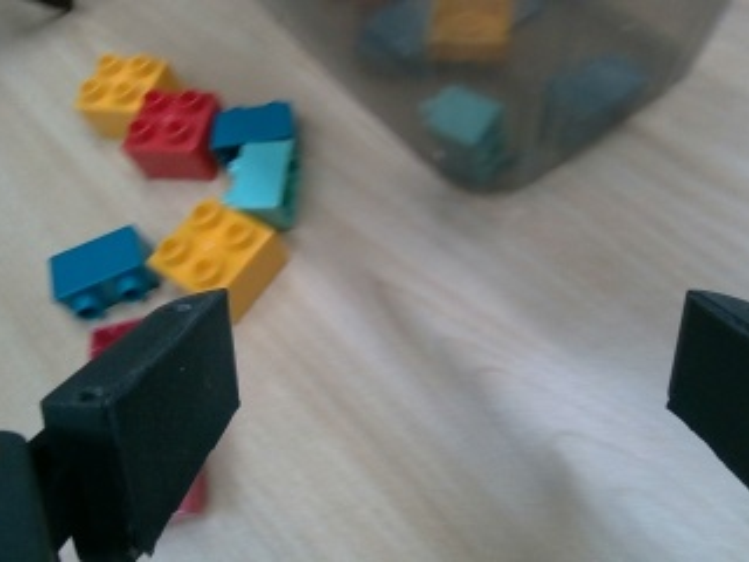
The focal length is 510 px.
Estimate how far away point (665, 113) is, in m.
0.202
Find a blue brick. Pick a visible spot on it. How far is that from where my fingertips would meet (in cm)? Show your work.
Where the fingertips would meet: pixel (450, 319), depth ≈ 11.2 cm
Blue brick: pixel (99, 275), depth ≈ 17.4 cm
Forward = object depth - fingertip depth = 17.4 - 11.2 = 6.2 cm
Right of the fingertips ≈ -11.6 cm
Down from the fingertips ≈ -1.1 cm
Distance = sqrt(forward^2 + right^2 + down^2) = sqrt(6.2^2 + (-11.6)^2 + (-1.1)^2) = 13.2 cm
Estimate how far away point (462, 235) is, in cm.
18.5
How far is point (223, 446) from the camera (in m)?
0.157
